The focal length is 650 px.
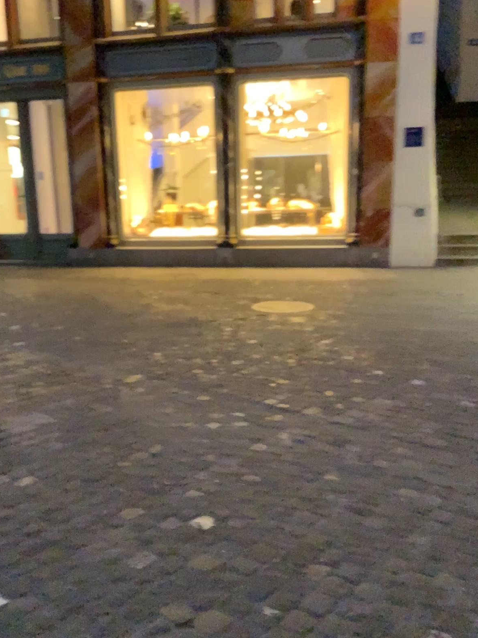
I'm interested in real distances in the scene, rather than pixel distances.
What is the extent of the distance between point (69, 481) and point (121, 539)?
1.96 feet

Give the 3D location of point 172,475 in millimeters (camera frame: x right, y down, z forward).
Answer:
(-308, 724, 2980)

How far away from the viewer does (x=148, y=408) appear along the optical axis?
12.8 ft

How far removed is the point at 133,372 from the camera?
15.3ft

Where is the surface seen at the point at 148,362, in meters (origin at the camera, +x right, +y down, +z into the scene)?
(-0.69, 0.34, 4.89)

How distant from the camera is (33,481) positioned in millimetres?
2905

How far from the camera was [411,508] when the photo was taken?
8.74ft

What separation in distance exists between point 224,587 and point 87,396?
224 centimetres

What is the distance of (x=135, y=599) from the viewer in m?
2.04

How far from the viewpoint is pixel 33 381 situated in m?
4.43

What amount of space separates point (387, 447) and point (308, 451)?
15.9 inches

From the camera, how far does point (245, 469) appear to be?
305 cm

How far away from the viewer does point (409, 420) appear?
3.71m

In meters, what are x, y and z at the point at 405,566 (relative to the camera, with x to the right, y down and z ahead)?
(0.58, 0.85, 2.24)

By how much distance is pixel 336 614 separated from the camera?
1.97 meters

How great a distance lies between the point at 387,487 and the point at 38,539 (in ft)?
4.86
